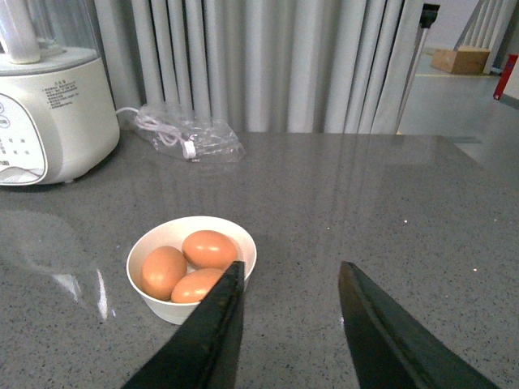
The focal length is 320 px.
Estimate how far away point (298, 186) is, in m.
0.510
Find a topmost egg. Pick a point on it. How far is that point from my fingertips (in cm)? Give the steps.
Where the fingertips would meet: at (285, 271), depth ~ 10.0 cm
Topmost egg: at (208, 249), depth ~ 32.3 cm
Ahead = object depth - fingertip depth = 32.3 - 10.0 = 22.3 cm
Right of the fingertips ~ -6.0 cm
Down from the fingertips ~ 2.8 cm
Straight-line distance = sqrt(ahead**2 + right**2 + down**2) = sqrt(22.3**2 + (-6.0)**2 + 2.8**2) = 23.3 cm
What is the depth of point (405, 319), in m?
0.073
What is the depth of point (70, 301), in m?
0.312
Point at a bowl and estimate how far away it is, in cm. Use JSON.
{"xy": [172, 232], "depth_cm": 34.1}
